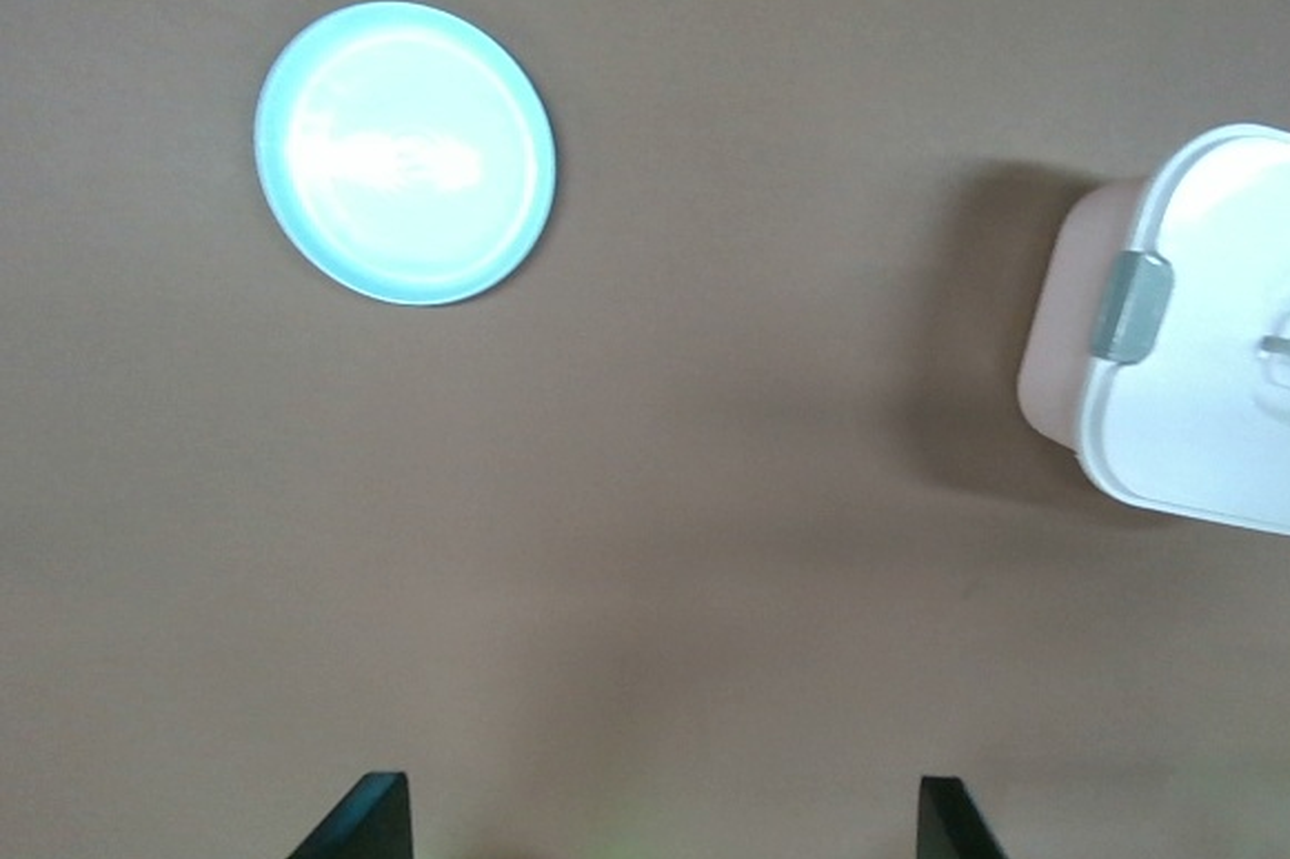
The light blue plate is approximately 19 cm in width.
